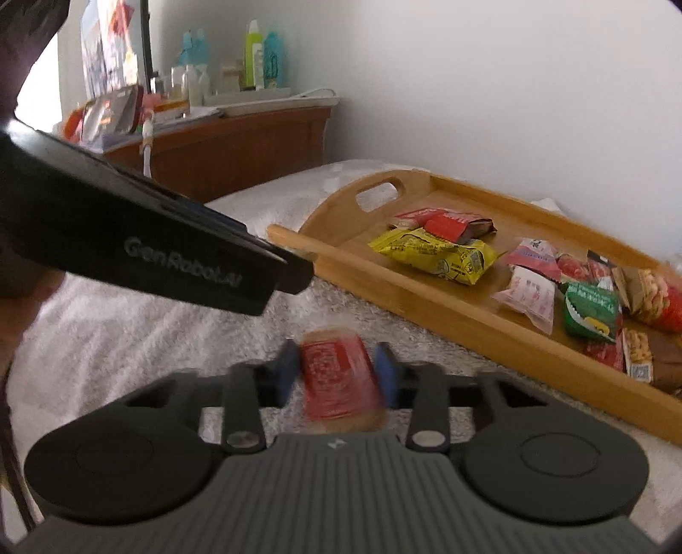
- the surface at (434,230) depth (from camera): 9 inches.
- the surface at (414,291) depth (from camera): 7 inches.
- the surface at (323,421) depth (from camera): 4 inches.
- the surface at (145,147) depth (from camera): 13 inches.
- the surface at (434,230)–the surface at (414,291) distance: 3 inches.
